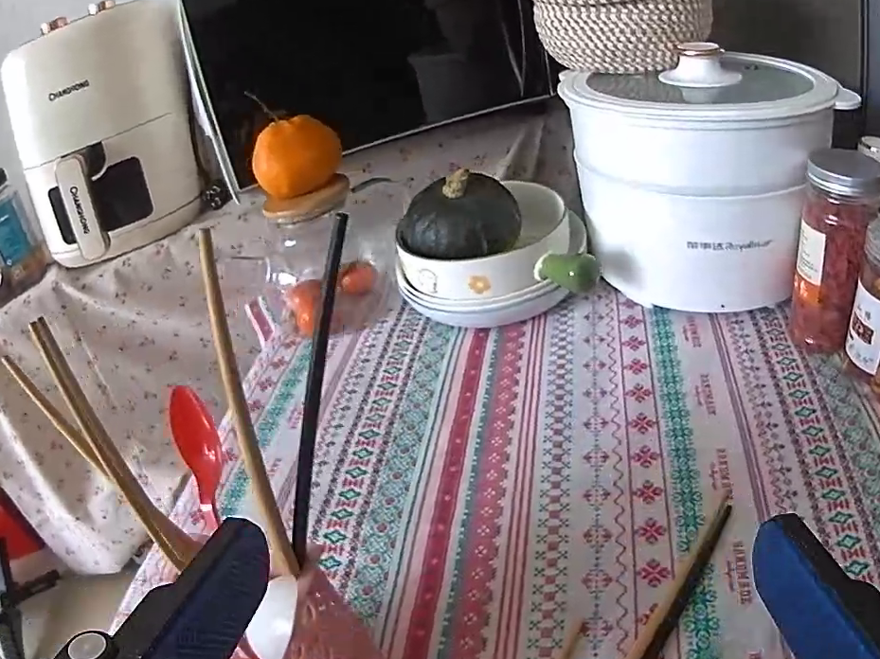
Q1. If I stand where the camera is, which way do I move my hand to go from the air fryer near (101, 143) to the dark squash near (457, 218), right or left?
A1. Right.

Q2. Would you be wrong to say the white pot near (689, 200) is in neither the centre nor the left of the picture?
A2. No.

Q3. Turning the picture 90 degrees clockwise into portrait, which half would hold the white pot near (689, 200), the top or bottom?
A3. Bottom.

